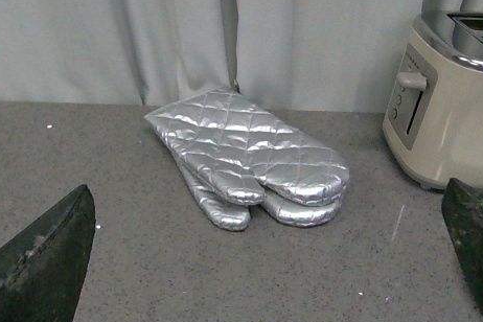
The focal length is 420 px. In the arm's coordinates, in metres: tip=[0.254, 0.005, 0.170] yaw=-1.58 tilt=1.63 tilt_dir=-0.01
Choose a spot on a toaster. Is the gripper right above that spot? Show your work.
Toaster: at (472, 114)
Where the gripper would land: below the picture
Error right in the picture ≈ 0.264 m
Error up in the picture ≈ 0.323 m
Picture right, in the arm's axes = (cos(yaw), sin(yaw)) = (cos(-1.58), sin(-1.58)) = (-0.009, -1.000)
Picture up, in the arm's axes = (-sin(yaw), cos(yaw)) = (1.000, -0.009)
Move = error right · picture right + error up · picture up = 0.264 · (-0.009, -1.000) + 0.323 · (1.000, -0.009) = (0.321, -0.267) m
New position = tip + move = (0.254, 0.005) + (0.321, -0.267) = (0.575, -0.262) m
Length of the move = √(0.321² + (-0.267)²) = 0.418 m
Lined up (within 0.02 m)? 0.418 ≥ 0.02, so no
